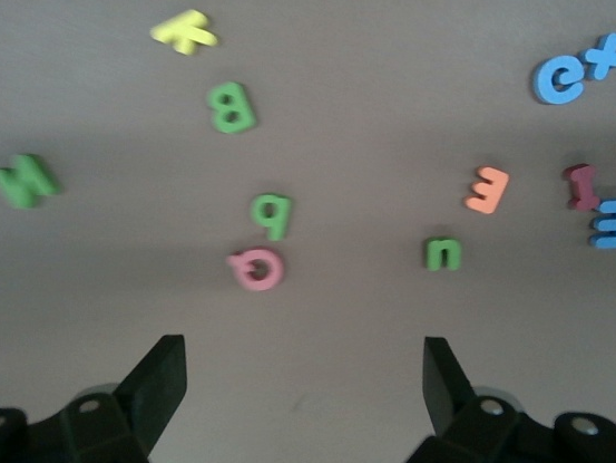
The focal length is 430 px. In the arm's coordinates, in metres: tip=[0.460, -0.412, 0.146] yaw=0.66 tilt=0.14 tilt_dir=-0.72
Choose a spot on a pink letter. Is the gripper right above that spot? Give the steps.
Pink letter: pixel (257, 268)
Spot straight below the gripper: (311, 237)
Offset right in the image ≈ -0.040 m
Offset up in the image ≈ -0.022 m
Image right, in the arm's axes = (cos(yaw), sin(yaw)) = (cos(0.66), sin(0.66)) = (0.790, 0.613)
Image up, in the arm's axes = (-sin(yaw), cos(yaw)) = (-0.613, 0.790)
Move = offset right · image right + offset up · image up = -0.040 · (0.790, 0.613) + (-0.022) · (-0.613, 0.790) = (-0.018, -0.042) m
Goal = tip + move = (0.460, -0.412) + (-0.018, -0.042) = (0.442, -0.454) m
Distance to move = √((-0.018)² + (-0.042)²) = 0.046 m
Lined up (within 0.02 m)? 0.046 ≥ 0.02, so no
